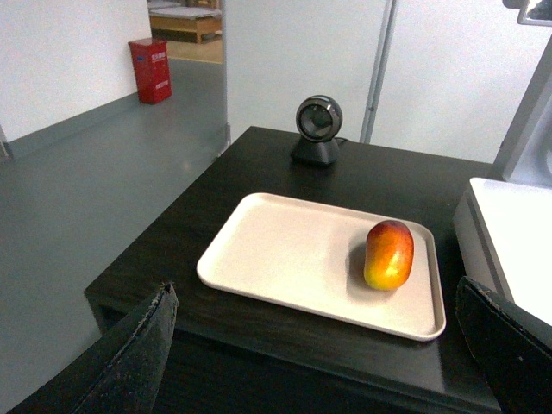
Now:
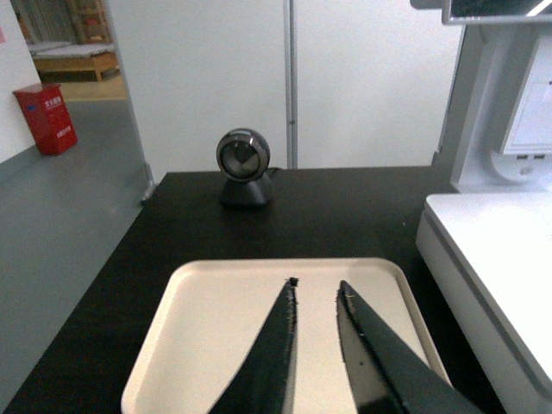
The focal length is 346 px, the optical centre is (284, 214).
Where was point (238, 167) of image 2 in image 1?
[312, 129]
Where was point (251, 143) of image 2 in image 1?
[328, 109]
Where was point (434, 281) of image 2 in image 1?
[459, 250]
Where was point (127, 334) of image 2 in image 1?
[204, 229]
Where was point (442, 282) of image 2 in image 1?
[464, 247]
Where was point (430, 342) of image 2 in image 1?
[439, 287]
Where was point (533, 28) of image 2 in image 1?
out of view
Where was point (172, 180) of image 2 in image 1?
[253, 132]
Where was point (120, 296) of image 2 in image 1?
[202, 204]
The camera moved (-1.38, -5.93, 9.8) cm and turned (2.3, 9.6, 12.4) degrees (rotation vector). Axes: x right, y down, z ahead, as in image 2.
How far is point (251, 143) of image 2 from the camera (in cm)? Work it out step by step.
Match in image 1: (328, 109)
Lens distortion: small
Without the rotation = (328, 109) rotated by (-2.3, -9.6, -12.4) degrees = (248, 123)
Shift in y = 123 − 143 = -20 px
Pixels from centre = 123 − 214 = -91 px
Depth = (focal length × move down − pixels from centre × move ahead) ÷ shift = (346 × (-5.93) − (-91) × 9.8) ÷ (-20) = (-2051.78 − (-891.8)) ÷ (-20) = -1159.98 ÷ (-20) = 58.0 cm
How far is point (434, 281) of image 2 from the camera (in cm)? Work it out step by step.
Match in image 1: (459, 250)
Lens distortion: small
Without the rotation = (459, 250) rotated by (-2.3, -9.6, -12.4) degrees = (397, 231)
Shift in y = 231 − 281 = -50 px
Pixels from centre = 231 − 214 = 17 px
Depth = (focal length × move down − pixels from centre × move ahead) ÷ shift = (346 × (-5.93) − 17 × 9.8) ÷ (-50) = (-2051.78 − 166.6) ÷ (-50) = -2218.38 ÷ (-50) = 44.4 cm
